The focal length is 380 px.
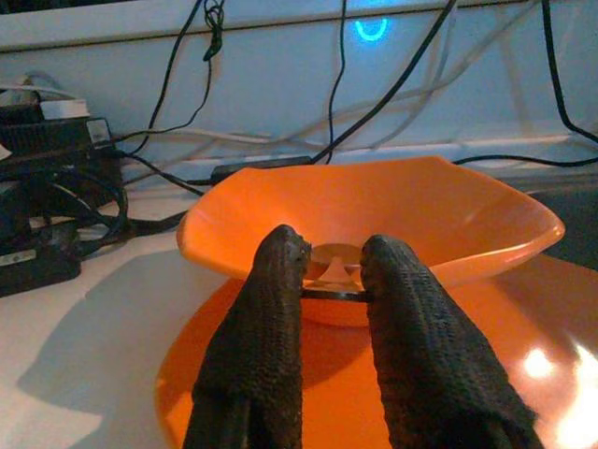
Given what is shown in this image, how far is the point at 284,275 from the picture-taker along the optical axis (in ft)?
0.260

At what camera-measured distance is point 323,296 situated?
0.097m

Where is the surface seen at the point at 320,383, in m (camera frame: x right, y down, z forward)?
(0.007, 0.071, 0.167)

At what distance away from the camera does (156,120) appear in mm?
517

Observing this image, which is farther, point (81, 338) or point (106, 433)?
point (81, 338)

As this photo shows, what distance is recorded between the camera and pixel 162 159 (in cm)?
53.0

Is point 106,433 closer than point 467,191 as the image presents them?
Yes

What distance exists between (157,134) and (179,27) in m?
0.140

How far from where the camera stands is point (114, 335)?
225 millimetres

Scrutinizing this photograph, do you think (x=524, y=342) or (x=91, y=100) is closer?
(x=524, y=342)

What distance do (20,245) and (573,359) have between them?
363 mm

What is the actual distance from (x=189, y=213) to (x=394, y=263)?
16.6 centimetres

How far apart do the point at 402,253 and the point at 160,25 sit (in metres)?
0.490

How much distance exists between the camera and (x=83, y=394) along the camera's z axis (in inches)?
7.22

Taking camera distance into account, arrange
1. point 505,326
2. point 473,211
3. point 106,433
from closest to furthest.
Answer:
point 106,433 → point 505,326 → point 473,211

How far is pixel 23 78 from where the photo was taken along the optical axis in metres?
0.510

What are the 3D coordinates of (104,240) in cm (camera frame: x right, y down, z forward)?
(-18.3, 1.5, 34.3)

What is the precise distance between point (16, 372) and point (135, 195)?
0.342 meters

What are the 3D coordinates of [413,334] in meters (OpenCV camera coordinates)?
(0.019, 0.019, 0.064)

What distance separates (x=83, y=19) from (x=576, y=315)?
581 millimetres

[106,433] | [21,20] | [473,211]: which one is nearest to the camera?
[106,433]

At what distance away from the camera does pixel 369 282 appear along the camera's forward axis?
0.092 m

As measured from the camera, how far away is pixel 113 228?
13.73 inches
